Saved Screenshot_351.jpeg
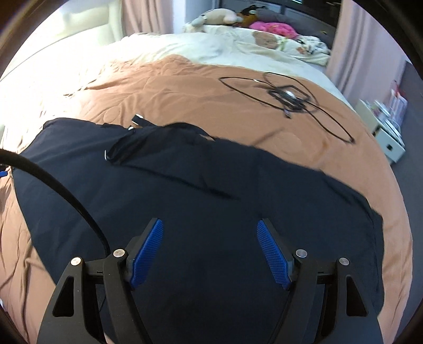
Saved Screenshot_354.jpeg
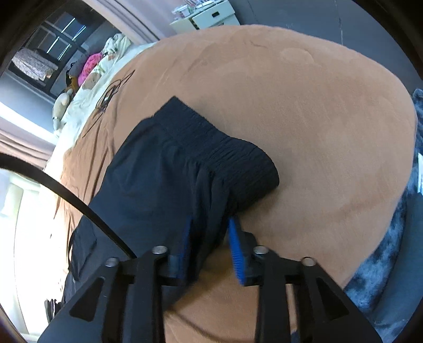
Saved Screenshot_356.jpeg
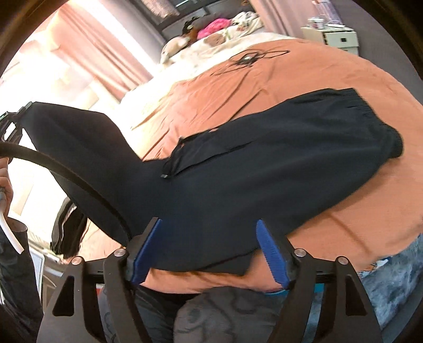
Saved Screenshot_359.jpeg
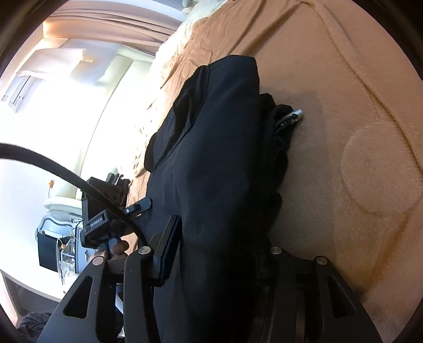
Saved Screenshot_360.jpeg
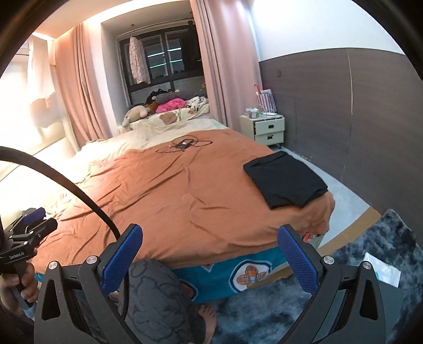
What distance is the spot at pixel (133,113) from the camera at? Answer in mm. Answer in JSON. {"answer_mm": 1703}
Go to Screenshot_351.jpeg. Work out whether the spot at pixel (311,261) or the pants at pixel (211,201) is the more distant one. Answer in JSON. {"answer": "pants at pixel (211,201)"}
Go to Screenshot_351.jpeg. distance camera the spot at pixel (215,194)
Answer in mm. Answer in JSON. {"answer_mm": 221}
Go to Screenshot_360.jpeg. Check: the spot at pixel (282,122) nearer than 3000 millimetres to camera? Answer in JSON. {"answer": true}
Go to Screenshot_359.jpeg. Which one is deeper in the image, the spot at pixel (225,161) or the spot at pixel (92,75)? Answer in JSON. {"answer": "spot at pixel (92,75)"}
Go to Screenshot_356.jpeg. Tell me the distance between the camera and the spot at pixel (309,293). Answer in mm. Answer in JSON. {"answer_mm": 42}
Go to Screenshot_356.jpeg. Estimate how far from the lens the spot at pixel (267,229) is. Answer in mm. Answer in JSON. {"answer_mm": 91}
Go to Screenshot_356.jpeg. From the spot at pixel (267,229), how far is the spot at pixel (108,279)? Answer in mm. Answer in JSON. {"answer_mm": 87}
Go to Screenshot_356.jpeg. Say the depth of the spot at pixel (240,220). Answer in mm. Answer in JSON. {"answer_mm": 169}
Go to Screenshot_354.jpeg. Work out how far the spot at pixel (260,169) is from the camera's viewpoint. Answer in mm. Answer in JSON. {"answer_mm": 118}
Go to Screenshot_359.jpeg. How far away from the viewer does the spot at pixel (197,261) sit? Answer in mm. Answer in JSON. {"answer_mm": 79}
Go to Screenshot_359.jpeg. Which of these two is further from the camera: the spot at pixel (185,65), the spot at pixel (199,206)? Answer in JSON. {"answer": "spot at pixel (185,65)"}
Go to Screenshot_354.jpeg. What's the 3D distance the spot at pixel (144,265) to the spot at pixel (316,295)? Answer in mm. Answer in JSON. {"answer_mm": 73}
